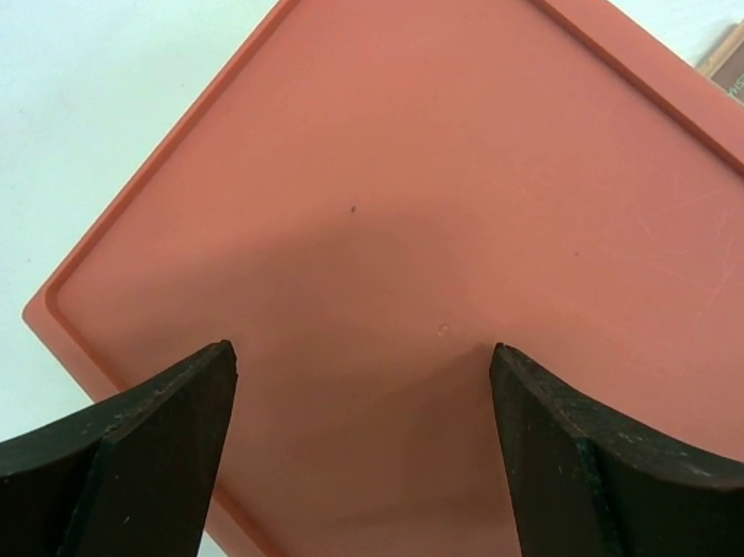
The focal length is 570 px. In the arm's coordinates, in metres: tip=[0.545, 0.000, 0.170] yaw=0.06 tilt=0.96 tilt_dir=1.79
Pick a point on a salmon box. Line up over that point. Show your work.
Salmon box: at (469, 155)
Spot straight below the gripper: (371, 354)
Error right in the image ≈ 0.029 m
Error up in the image ≈ 0.053 m
Image right, in the arm's axes = (cos(yaw), sin(yaw)) = (cos(0.06), sin(0.06)) = (0.998, 0.060)
Image up, in the arm's axes = (-sin(yaw), cos(yaw)) = (-0.060, 0.998)
Move = error right * image right + error up * image up = 0.029 * (0.998, 0.060) + 0.053 * (-0.060, 0.998) = (0.026, 0.055) m
New position = tip + move = (0.545, 0.000) + (0.026, 0.055) = (0.571, 0.055) m
Distance to move = sqrt(0.026^2 + 0.055^2) = 0.061 m
Lined up before moving (within 0.02 m)? 0.061 >= 0.02, so no
